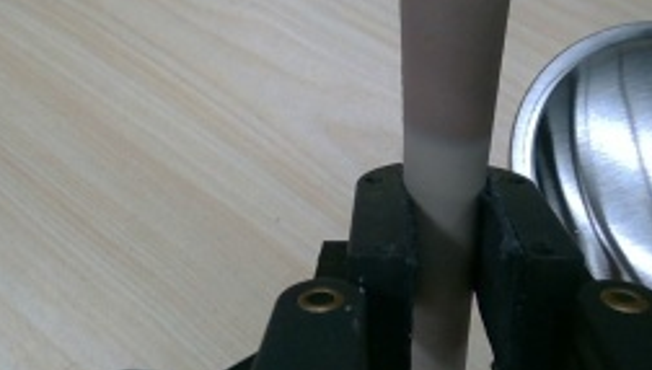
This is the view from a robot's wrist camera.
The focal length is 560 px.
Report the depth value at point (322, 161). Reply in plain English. Point (322, 161) sits 243 millimeters from the camera.
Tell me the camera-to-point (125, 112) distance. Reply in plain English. The depth of point (125, 112) is 265 millimeters.
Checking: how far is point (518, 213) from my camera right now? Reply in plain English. Measured from the camera, point (518, 213) is 83 millimeters away.
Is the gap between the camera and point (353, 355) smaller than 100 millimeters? Yes
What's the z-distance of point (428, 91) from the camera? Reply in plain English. Measured from the camera, point (428, 91) is 75 millimeters away.
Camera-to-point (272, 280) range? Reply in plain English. Seen from the camera, point (272, 280) lies at a depth of 228 millimeters.
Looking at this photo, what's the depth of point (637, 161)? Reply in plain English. From the viewpoint of this photo, point (637, 161) is 221 millimeters away.
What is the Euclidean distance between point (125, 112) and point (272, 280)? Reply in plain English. Point (272, 280) lies at a distance from point (125, 112) of about 106 millimeters.
